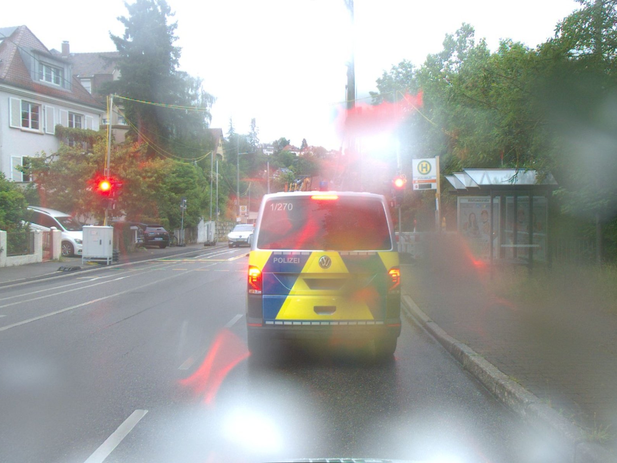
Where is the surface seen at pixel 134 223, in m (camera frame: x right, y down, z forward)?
(-9.63, -0.40, 34.40)

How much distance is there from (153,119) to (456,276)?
33.2m

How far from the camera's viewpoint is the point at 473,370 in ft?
22.6

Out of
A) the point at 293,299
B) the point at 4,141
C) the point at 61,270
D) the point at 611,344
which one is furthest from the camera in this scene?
the point at 4,141

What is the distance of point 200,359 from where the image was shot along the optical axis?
734 cm

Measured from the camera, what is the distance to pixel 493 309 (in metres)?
11.0

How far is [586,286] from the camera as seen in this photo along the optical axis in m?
12.3

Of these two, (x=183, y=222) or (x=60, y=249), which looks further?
(x=183, y=222)

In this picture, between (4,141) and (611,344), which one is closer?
(611,344)

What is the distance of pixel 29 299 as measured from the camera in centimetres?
1259

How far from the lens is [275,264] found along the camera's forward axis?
7.06 m

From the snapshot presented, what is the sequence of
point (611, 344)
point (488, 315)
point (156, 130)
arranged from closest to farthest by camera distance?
point (611, 344), point (488, 315), point (156, 130)

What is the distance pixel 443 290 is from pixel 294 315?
787 centimetres

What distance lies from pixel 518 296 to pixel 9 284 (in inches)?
472

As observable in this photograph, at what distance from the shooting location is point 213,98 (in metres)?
64.1

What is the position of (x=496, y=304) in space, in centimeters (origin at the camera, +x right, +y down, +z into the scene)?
(348, 129, 1151)

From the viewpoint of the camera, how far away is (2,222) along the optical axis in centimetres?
1997

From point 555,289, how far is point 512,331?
149 inches

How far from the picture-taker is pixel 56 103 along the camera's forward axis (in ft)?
123

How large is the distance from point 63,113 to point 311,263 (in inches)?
1387

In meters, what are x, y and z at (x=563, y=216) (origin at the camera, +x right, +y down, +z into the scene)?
(9.16, -0.52, 22.34)

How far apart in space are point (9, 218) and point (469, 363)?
18.2 m
